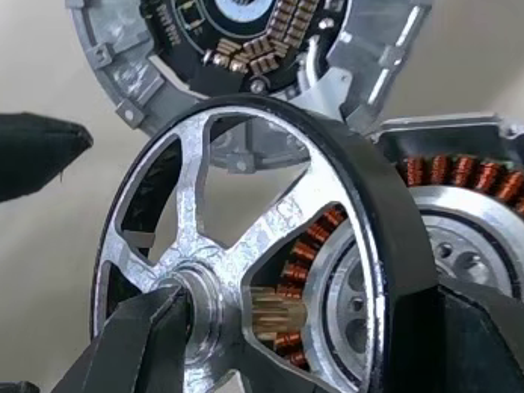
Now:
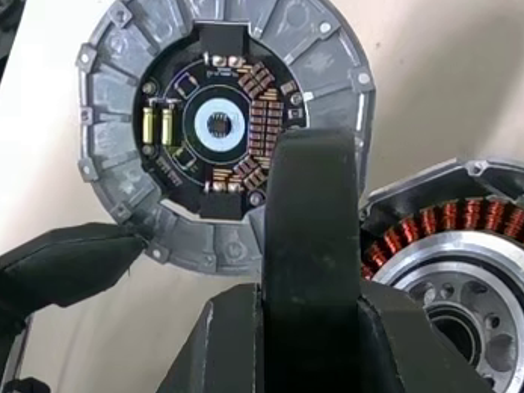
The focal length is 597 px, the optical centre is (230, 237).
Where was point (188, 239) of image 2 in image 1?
[168, 109]
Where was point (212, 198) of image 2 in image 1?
[209, 71]
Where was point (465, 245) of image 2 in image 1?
[472, 208]
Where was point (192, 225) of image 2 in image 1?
[178, 96]
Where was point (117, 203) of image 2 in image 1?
[98, 43]
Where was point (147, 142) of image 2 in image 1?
out of view
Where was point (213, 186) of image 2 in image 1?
[214, 58]
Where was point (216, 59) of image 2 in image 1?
out of view
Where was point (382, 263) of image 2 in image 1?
hidden
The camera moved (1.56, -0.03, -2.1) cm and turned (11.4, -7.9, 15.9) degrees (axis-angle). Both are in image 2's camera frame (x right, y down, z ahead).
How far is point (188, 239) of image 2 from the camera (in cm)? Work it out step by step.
Same point in image 1: (168, 109)
Lens distortion: small
Without the rotation = (168, 109) rotated by (-11.4, 7.9, -15.9) degrees = (235, 239)
Parallax in x = 235 - 188 = 47 px
Pixels from centre = 235 - 230 = 5 px
Depth = (focal length × move right - pixels from centre × move ahead) / parallax = (597 × 1.56 - 5 × (-2.1)) / 47 = (931.32 - (-10.5)) / 47 = 941.82 / 47 = 20.0 cm
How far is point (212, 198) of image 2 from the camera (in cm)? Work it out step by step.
Same point in image 1: (209, 71)
Lens distortion: small
Without the rotation = (209, 71) rotated by (-11.4, 7.9, -15.9) degrees = (263, 193)
Parallax in x = 263 - 212 = 51 px
Pixels from centre = 263 - 230 = 33 px
Depth = (focal length × move right - pixels from centre × move ahead) / parallax = (597 × 1.56 - 33 × (-2.1)) / 51 = (931.32 - (-69.3)) / 51 = 1000.62 / 51 = 19.6 cm
